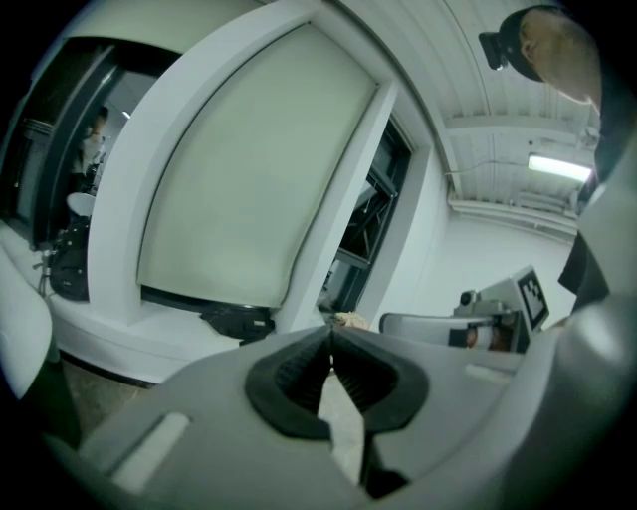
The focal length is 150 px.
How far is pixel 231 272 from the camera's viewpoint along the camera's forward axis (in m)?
0.616

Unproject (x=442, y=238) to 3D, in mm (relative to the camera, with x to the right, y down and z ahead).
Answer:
(1861, -242, 1995)

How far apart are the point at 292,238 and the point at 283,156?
40.2cm

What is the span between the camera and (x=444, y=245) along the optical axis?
207.1 cm

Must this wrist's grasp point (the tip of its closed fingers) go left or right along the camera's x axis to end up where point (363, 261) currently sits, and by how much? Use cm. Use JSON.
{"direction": "right", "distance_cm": 35.9}

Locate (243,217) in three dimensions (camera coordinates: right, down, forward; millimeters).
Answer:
(-348, -158, 596)

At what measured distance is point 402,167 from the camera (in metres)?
1.391

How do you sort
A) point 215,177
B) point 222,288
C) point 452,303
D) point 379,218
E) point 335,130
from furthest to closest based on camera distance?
point 452,303, point 379,218, point 335,130, point 222,288, point 215,177

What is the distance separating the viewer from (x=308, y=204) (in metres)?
0.759

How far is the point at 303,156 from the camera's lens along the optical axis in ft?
2.211

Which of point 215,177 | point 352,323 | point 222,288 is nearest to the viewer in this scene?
point 215,177

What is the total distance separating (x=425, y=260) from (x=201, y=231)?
210.7 centimetres

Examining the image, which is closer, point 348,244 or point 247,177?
point 247,177

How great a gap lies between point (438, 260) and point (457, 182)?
1.221 meters

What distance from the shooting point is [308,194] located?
74.6 cm

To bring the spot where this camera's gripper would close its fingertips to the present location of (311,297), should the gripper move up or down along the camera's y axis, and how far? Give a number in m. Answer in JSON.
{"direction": "down", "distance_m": 0.167}

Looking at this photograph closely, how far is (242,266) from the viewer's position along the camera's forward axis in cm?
64.0

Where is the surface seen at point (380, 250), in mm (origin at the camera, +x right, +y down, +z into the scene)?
(532, -32, 1351)

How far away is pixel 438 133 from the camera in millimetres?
1067

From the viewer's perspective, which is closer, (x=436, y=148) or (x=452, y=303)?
(x=436, y=148)

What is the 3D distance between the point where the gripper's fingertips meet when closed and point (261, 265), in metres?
0.659

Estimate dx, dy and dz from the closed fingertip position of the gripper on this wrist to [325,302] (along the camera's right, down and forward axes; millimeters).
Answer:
(13, 411, 1289)

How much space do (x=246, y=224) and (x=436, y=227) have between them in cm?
211.5

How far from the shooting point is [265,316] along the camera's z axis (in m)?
0.799

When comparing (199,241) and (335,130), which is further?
(335,130)

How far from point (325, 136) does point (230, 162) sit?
0.524 meters

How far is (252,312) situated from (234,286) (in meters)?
0.207
